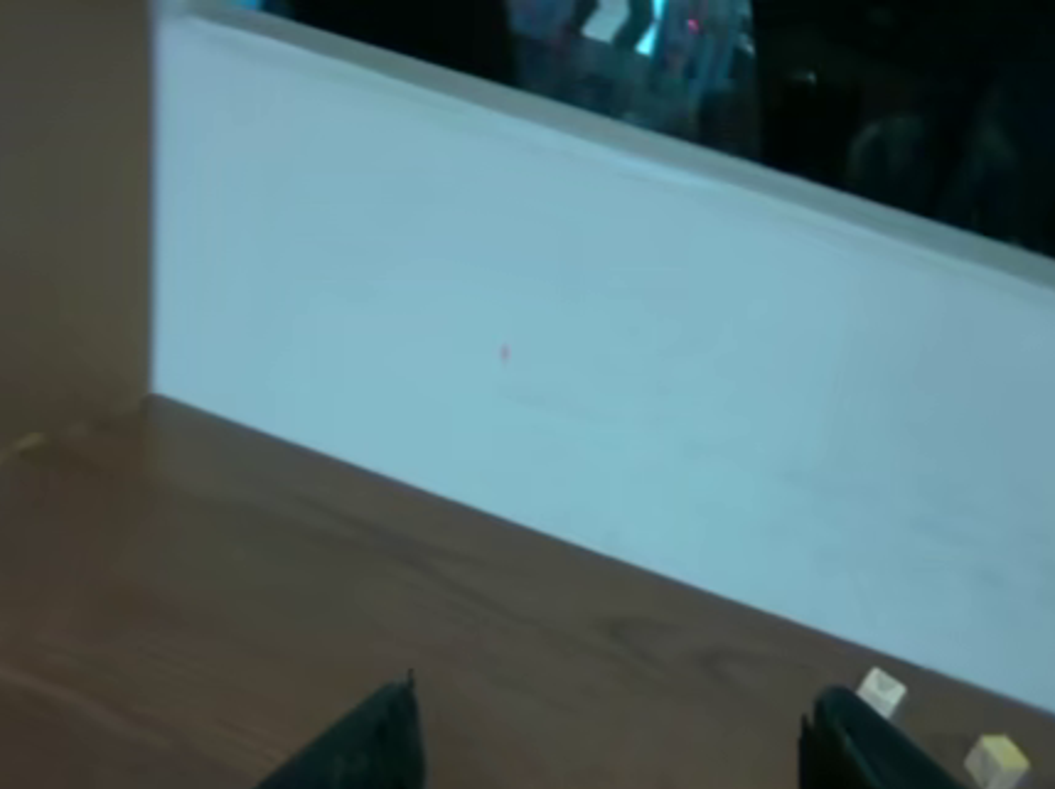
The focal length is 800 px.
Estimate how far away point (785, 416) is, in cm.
68.4
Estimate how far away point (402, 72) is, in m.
0.66
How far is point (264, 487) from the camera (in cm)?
73.2
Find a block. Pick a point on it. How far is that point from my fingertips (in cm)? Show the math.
Where the fingertips would meet: pixel (608, 727), depth ≈ 9.5 cm
Block: pixel (994, 763), depth ≈ 62.9 cm
Ahead = object depth - fingertip depth = 62.9 - 9.5 = 53.4 cm
Right of the fingertips ≈ 30.1 cm
Down from the fingertips ≈ 21.9 cm
Distance = sqrt(ahead^2 + right^2 + down^2) = sqrt(53.4^2 + 30.1^2 + 21.9^2) = 65.1 cm
